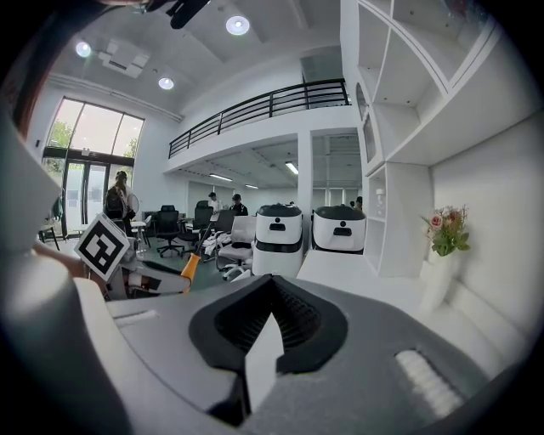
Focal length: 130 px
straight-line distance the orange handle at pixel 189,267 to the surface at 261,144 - 2.70 m
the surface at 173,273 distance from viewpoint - 0.20 m
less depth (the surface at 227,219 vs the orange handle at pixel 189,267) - the orange handle at pixel 189,267
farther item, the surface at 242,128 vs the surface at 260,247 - the surface at 242,128
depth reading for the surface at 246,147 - 2.56 m
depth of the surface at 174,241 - 2.53 m
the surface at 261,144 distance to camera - 2.44 m
